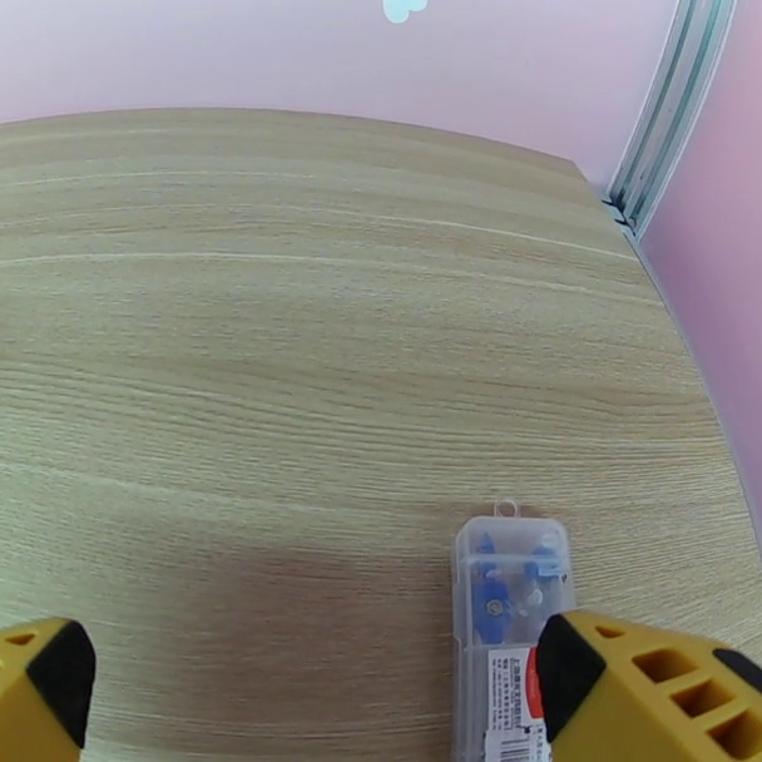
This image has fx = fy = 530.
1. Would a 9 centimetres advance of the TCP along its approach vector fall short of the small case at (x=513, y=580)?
No
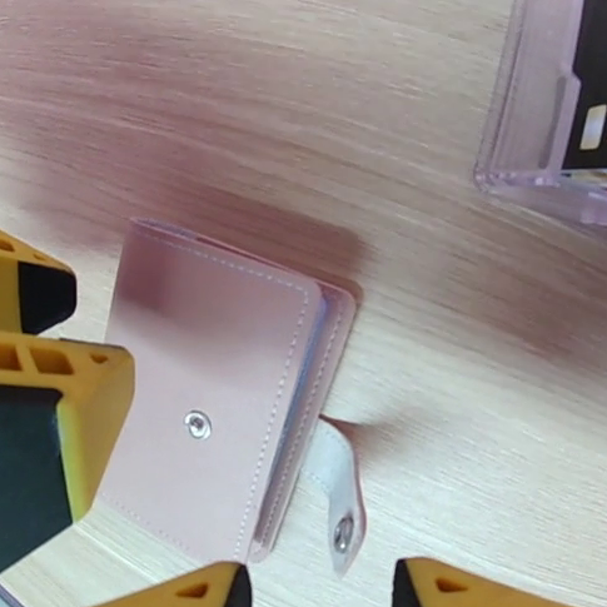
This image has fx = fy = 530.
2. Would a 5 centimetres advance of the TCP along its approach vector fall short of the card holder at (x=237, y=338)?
Yes
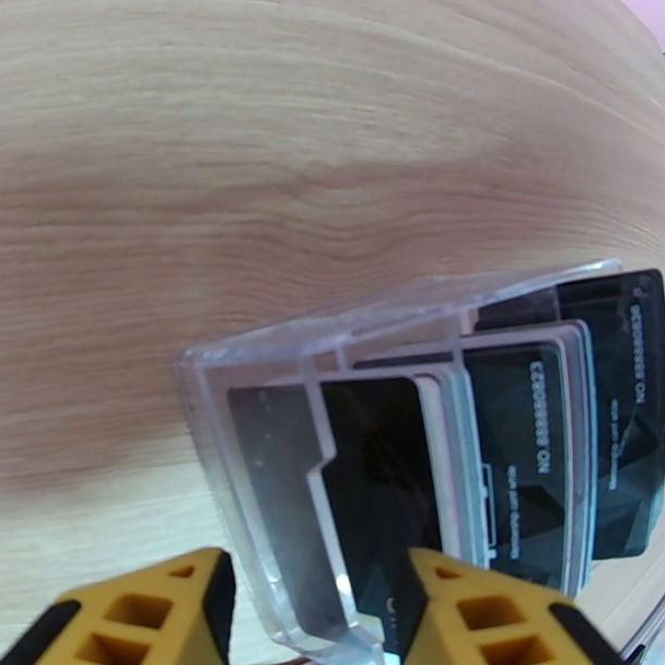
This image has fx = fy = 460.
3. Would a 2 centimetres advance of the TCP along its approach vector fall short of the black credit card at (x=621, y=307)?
Yes
